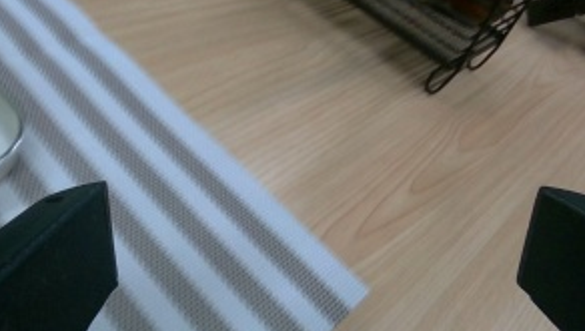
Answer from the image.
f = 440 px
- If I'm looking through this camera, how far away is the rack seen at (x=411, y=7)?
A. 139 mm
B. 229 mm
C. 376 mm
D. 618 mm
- C.
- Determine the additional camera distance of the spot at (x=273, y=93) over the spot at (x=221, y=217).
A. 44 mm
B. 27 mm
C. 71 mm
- C.
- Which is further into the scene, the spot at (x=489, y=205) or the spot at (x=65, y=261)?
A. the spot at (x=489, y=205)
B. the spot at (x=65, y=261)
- A.
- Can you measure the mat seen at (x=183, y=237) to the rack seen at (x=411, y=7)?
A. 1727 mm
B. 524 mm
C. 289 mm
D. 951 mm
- C.
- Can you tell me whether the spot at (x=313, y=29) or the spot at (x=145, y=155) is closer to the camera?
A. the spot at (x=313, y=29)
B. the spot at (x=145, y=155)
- B.
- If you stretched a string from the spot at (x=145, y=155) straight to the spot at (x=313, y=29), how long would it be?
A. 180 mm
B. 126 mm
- A.
